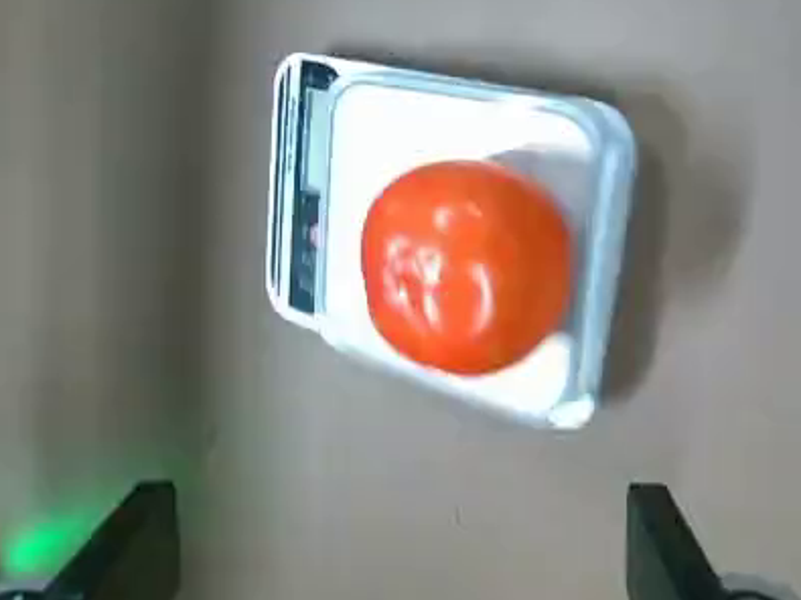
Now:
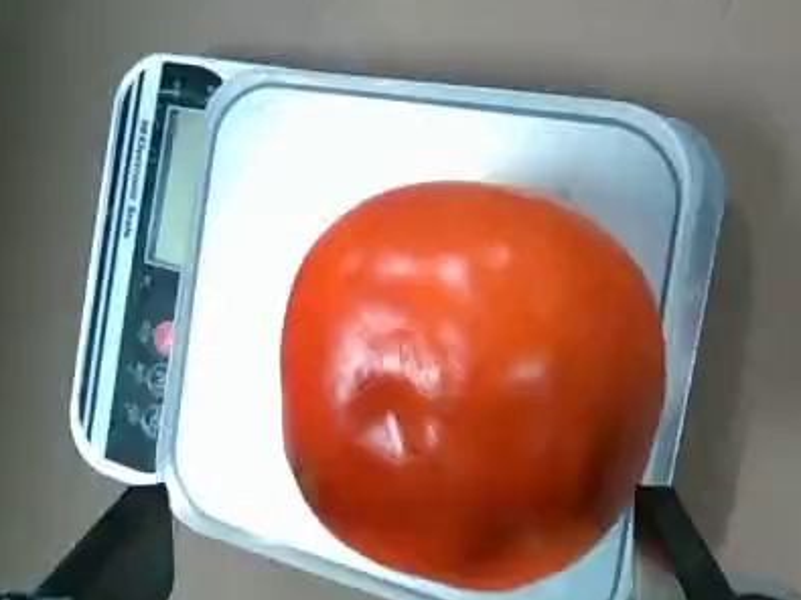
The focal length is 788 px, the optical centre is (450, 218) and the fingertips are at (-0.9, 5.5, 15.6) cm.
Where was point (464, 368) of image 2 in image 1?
[445, 270]
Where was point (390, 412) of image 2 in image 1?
[408, 291]
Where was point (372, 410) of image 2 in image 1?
[399, 290]
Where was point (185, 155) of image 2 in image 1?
[319, 121]
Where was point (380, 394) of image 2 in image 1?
[403, 282]
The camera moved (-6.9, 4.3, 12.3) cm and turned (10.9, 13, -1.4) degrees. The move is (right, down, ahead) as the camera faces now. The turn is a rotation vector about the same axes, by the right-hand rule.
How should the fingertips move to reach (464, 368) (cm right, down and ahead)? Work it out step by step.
Match in image 1: (445, 270)
Lens distortion: small
Corrected for the turn = (445, 270) rotated by (-10.9, -13, 1.4) degrees = (256, 426)
Shift in x = 256 - 464 = -208 px
Pixels from centre = 256 - 450 = -194 px
Depth = (focal length * move right - pixels from centre * move ahead) / shift = (788 * (-6.9) - (-194) * 12.3) / (-208) = (-5437.2 - (-2386.2)) / (-208) = -3051 / (-208) = 14.7 cm
Right of the camera = (x - centre x) * depth / focal length = (464 - 450) * 14.7 / 788 = 0.3 cm
Down from the camera = (y - centre y) * depth / focal length = (368 - 218) * 14.7 / 788 = 2.8 cm
From the fingertips = (right, down, depth) - fingertips = (0.3, 2.8, 14.7) - (-0.9, 5.5, 15.6) = (1.2, -2.7, -0.9) cm
Would the fingertips close on that exact spot? no
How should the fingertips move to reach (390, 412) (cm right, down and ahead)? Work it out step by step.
Match in image 1: (408, 291)
Lens distortion: small
Corrected for the turn = (408, 291) rotated by (-10.9, -13, 1.4) degrees = (214, 450)
Shift in x = 214 - 390 = -176 px
Pixels from centre = 214 - 450 = -236 px
Depth = (focal length * move right - pixels from centre * move ahead) / shift = (788 * (-6.9) - (-236) * 12.3) / (-176) = (-5437.2 - (-2902.8)) / (-176) = -2534.4 / (-176) = 14.4 cm
Right of the camera = (x - centre x) * depth / focal length = (390 - 450) * 14.4 / 788 = -1.1 cm
Down from the camera = (y - centre y) * depth / focal length = (412 - 218) * 14.4 / 788 = 3.5 cm
From the fingertips = (right, down, depth) - fingertips = (-1.1, 3.5, 14.4) - (-0.9, 5.5, 15.6) = (-0.2, -2.0, -1.2) cm
Would the fingertips close on that exact spot? no
